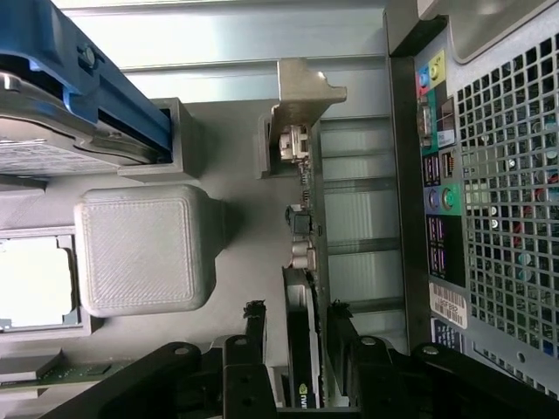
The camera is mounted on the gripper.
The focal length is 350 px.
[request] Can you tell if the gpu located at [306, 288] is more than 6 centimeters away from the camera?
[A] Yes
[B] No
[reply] [A] Yes
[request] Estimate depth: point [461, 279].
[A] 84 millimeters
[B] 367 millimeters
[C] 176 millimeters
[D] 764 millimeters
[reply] [C] 176 millimeters
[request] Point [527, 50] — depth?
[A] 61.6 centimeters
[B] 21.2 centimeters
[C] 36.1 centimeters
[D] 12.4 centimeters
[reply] [D] 12.4 centimeters
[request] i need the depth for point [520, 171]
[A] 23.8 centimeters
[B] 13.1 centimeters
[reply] [B] 13.1 centimeters
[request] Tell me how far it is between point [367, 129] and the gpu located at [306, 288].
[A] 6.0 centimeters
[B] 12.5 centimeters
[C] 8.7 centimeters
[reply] [B] 12.5 centimeters
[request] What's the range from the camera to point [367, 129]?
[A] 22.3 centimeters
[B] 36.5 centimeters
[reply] [A] 22.3 centimeters
